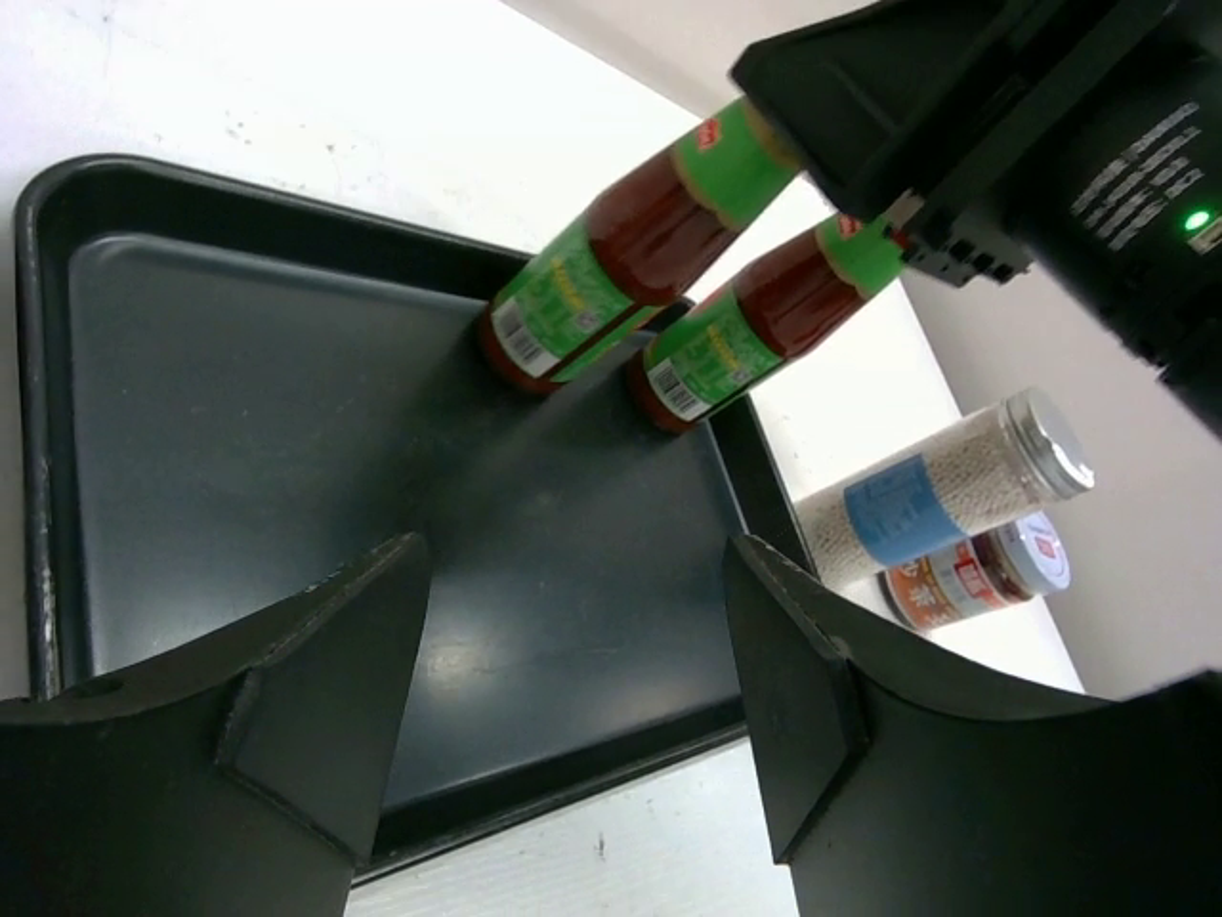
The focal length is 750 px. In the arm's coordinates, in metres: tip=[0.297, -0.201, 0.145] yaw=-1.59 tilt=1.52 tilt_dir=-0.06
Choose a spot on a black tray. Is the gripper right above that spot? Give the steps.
Black tray: at (260, 396)
Where the gripper would land: (319, 713)
Offset right in the image: about -0.047 m
Offset up in the image: about 0.103 m
Image right, in the arm's axes = (cos(yaw), sin(yaw)) = (cos(-1.59), sin(-1.59)) = (-0.019, -1.000)
Image up, in the arm's axes = (-sin(yaw), cos(yaw)) = (1.000, -0.019)
Move = offset right * image right + offset up * image up = -0.047 * (-0.019, -1.000) + 0.103 * (1.000, -0.019) = (0.104, 0.045) m
Target = tip + move = (0.297, -0.201) + (0.104, 0.045) = (0.401, -0.156) m
Length of the move = sqrt(0.104^2 + 0.045^2) = 0.113 m
Lined up (within 0.02 m)? 0.113 >= 0.02, so no
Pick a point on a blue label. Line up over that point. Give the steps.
Blue label: at (902, 524)
Where the gripper would land: (319, 713)
Offset right in the image: about 0.261 m
Offset up in the image: about 0.134 m
Image right, in the arm's axes = (cos(yaw), sin(yaw)) = (cos(-1.59), sin(-1.59)) = (-0.019, -1.000)
Image up, in the arm's axes = (-sin(yaw), cos(yaw)) = (1.000, -0.019)
Move = offset right * image right + offset up * image up = 0.261 * (-0.019, -1.000) + 0.134 * (1.000, -0.019) = (0.129, -0.264) m
Target = tip + move = (0.297, -0.201) + (0.129, -0.264) = (0.426, -0.465) m
Length of the move = sqrt(0.129^2 + (-0.264)^2) = 0.294 m
Lined up to begin with (within 0.02 m)? 0.294 >= 0.02, so no
